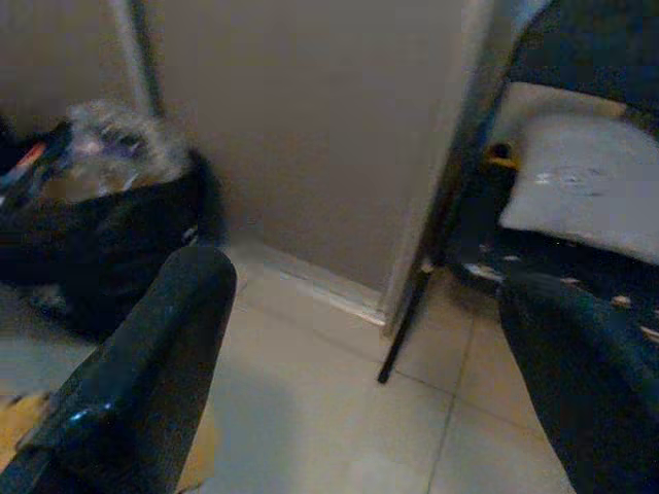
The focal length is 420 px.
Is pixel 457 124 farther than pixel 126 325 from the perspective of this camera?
Yes

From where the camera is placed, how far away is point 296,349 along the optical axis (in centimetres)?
92.4

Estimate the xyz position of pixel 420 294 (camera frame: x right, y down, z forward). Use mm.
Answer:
(171, 94, 824)

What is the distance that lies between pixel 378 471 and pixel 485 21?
0.74 metres

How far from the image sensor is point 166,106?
923 mm

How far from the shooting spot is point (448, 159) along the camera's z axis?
2.265 ft

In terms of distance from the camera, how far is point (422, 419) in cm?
83.4

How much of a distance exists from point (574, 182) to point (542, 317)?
66.1 cm

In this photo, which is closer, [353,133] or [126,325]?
[126,325]

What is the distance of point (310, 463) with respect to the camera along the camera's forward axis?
758mm

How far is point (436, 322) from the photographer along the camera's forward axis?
1.00 meters

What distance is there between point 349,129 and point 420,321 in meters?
0.49

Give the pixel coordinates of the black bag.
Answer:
[98,220]

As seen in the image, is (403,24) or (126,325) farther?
(403,24)

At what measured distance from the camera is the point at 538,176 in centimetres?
67.6

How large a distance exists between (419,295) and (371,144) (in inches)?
12.05

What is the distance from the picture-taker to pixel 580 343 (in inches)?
2.89

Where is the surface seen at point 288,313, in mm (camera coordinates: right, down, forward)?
(-105, 158, 994)
